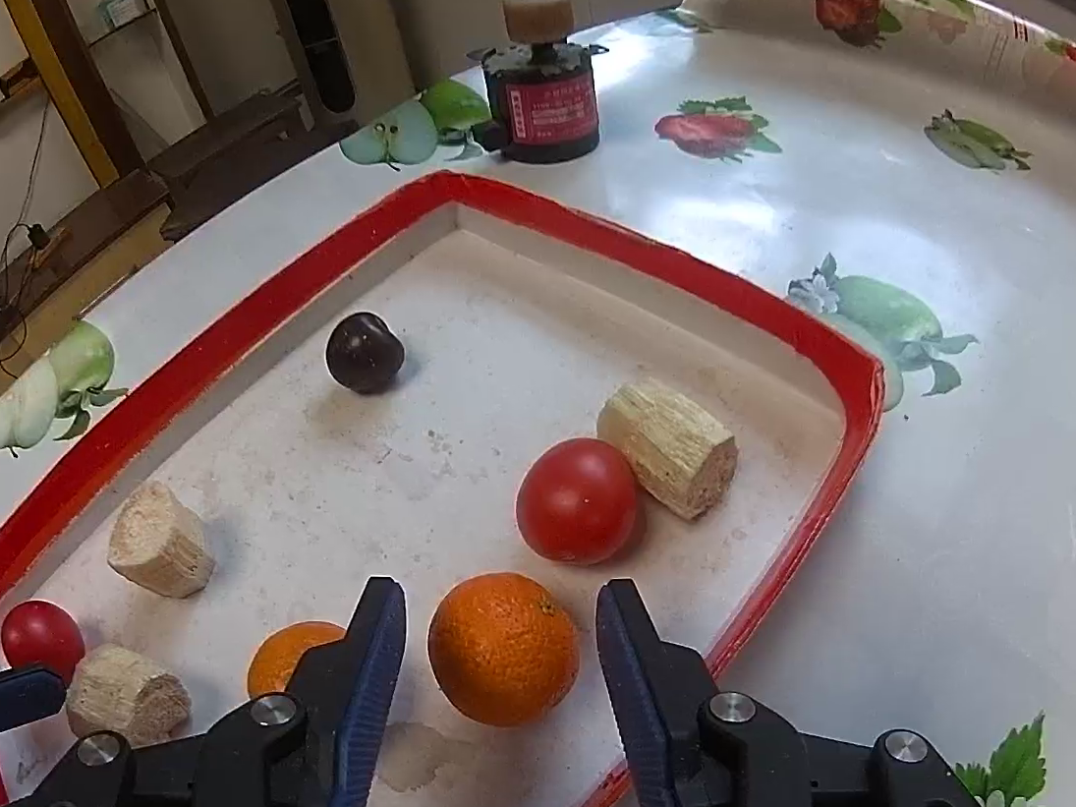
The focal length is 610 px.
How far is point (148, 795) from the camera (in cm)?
6.1
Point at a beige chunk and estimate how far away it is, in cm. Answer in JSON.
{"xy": [679, 451], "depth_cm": 15.0}
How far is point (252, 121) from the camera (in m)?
1.247
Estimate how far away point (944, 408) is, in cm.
17.1
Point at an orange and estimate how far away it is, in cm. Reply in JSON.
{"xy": [275, 661], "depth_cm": 13.2}
